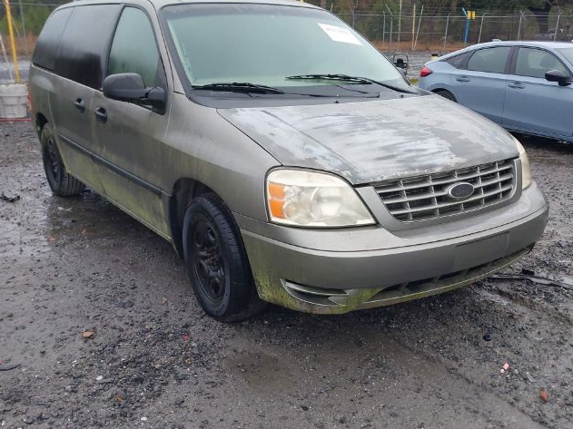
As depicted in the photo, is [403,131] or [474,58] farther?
[474,58]

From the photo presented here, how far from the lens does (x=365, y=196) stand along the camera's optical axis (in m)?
2.76

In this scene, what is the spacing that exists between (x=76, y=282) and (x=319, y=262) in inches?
84.2

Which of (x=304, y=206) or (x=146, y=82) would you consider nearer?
(x=304, y=206)

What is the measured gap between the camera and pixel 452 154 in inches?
117

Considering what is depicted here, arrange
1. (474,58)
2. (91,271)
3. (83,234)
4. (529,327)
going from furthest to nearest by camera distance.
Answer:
(474,58), (83,234), (91,271), (529,327)

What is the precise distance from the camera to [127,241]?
4889mm

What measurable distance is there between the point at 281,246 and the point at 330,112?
0.93 m

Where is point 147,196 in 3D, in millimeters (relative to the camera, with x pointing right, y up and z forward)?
(-894, 118, 3876)

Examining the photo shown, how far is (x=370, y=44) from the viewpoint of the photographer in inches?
179

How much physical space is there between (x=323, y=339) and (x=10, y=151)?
6.57 meters

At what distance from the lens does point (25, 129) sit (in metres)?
9.93

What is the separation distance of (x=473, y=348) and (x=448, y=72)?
6854 mm

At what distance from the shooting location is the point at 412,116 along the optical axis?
3362 mm

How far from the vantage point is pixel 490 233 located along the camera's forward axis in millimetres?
2967

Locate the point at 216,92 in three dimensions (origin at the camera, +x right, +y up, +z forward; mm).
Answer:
(-404, 707, 3459)

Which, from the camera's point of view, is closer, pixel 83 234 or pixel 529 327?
pixel 529 327

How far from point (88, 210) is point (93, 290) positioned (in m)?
1.90

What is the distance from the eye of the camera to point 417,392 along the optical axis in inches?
111

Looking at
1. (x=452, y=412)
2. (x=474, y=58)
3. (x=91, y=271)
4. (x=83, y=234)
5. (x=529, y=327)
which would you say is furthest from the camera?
(x=474, y=58)

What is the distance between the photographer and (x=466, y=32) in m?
35.1

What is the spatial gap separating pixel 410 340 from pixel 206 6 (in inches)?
101

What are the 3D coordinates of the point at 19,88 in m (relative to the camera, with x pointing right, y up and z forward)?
(-4.72, 2.24, 10.72)
